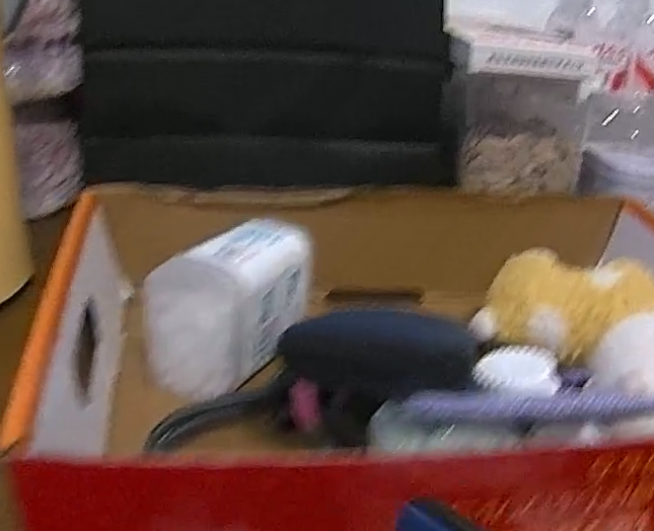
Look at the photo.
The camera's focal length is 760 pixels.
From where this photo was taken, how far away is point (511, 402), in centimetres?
24.3 centimetres
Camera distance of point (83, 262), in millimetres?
337 millimetres
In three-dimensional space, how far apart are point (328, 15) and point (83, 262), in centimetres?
26.7 centimetres
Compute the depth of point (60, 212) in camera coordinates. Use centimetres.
55.1 centimetres
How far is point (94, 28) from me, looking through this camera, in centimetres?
49.1 centimetres
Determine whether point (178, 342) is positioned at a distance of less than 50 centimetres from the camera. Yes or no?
yes
